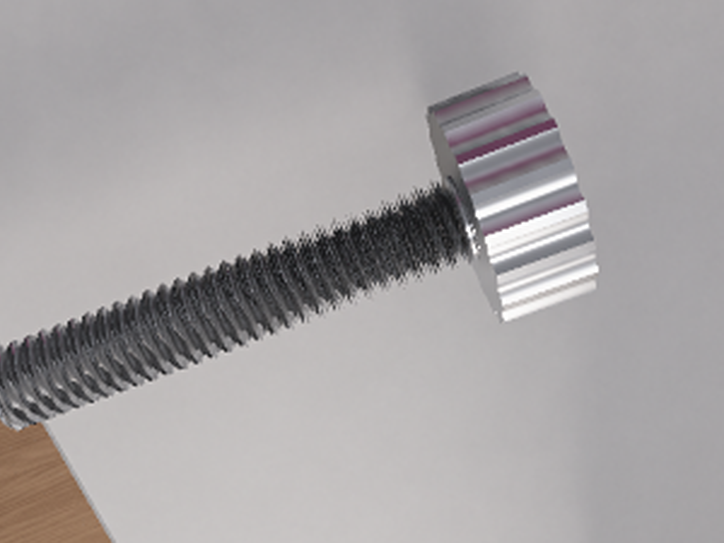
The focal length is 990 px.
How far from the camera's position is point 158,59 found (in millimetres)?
218

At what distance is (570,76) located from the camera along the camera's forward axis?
9.09 inches

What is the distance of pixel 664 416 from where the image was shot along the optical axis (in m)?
0.27

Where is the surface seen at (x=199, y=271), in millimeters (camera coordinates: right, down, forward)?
(-39, 0, 236)

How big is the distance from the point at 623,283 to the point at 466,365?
42 mm

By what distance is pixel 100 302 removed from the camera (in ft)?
0.78

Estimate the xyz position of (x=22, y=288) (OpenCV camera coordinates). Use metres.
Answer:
(-0.082, 0.004, 0.232)

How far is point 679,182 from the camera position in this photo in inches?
9.57

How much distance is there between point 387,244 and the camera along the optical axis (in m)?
0.21

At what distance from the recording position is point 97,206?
228 mm

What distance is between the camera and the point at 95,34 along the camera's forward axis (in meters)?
0.21
